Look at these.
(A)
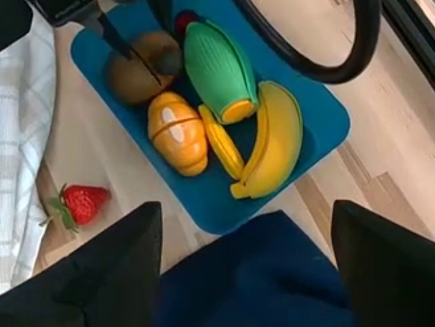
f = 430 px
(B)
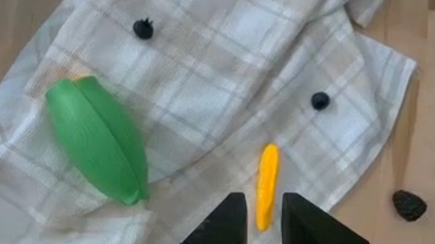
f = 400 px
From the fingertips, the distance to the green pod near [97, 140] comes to 163 millimetres.
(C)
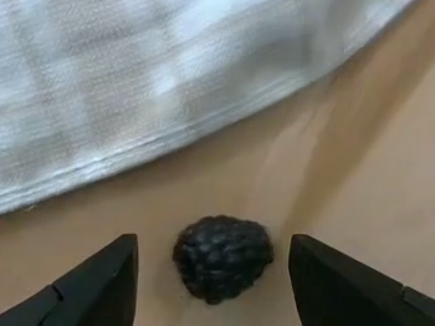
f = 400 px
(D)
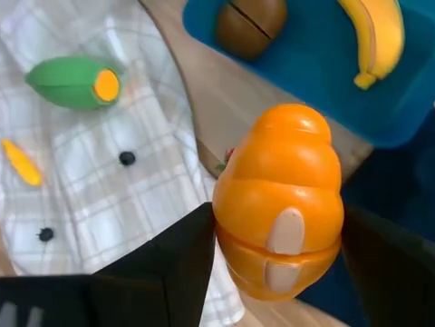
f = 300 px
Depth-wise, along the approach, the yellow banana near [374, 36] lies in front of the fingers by 143 millimetres.
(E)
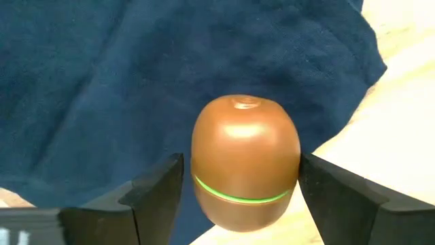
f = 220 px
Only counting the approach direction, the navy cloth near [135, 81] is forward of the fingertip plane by 18 millimetres.
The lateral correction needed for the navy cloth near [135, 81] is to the left.
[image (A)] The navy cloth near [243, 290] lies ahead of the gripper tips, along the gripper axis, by 149 millimetres.
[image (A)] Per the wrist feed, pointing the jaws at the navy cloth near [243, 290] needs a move down.
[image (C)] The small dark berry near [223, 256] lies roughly 1 millimetre from the fingertips.
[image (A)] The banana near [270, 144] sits 218 millimetres from the gripper's fingertips.
